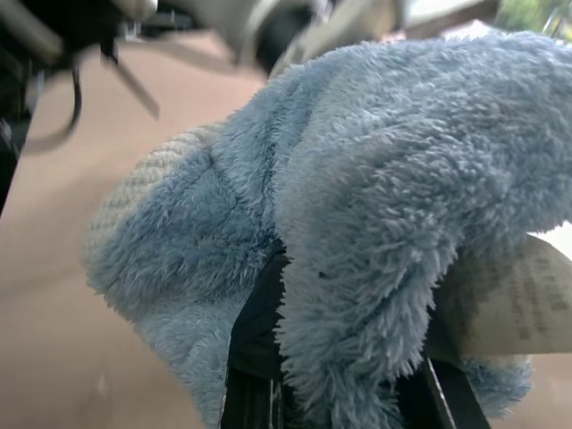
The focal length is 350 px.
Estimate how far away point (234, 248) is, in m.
0.09
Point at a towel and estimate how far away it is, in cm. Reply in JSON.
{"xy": [357, 197], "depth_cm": 5.5}
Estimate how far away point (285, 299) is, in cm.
6.2
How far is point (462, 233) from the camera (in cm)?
5.5
